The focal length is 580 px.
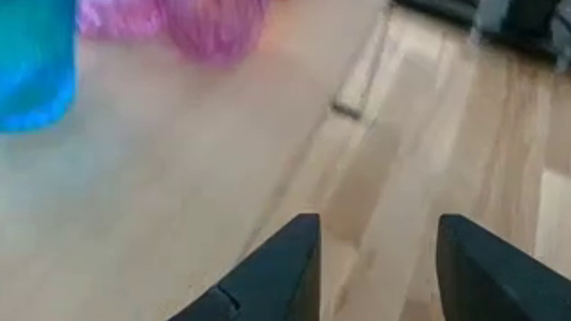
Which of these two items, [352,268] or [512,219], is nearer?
[352,268]

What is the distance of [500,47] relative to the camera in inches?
26.71

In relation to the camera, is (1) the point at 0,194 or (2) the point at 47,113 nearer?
(1) the point at 0,194

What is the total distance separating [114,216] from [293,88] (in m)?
0.12

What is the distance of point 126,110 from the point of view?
0.29m

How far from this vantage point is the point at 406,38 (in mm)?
661

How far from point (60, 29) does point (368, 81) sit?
381 millimetres

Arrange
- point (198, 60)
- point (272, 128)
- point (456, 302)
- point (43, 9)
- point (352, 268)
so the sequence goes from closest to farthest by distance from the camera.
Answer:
point (456, 302) < point (43, 9) < point (272, 128) < point (198, 60) < point (352, 268)

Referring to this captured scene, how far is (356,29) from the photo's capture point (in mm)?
380

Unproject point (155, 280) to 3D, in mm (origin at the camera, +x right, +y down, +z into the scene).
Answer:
(-49, 46, 230)

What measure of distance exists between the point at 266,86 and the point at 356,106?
24.7 centimetres

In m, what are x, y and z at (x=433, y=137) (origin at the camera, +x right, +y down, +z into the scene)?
(0.141, -0.022, 0.542)

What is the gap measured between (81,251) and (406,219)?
0.952 ft

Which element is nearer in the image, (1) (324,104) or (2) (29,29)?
(2) (29,29)

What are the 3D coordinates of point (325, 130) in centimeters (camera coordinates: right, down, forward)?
(3.8, -2.8, 52.8)

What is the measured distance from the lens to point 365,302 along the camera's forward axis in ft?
1.33

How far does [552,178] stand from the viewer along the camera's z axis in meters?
0.52

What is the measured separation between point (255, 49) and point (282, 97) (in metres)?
0.04

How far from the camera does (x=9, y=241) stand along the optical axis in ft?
0.76

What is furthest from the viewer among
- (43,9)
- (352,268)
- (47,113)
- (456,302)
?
(352,268)

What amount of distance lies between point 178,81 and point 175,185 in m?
0.07

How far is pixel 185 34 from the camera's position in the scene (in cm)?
31.4

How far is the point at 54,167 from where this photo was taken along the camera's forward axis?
262 millimetres
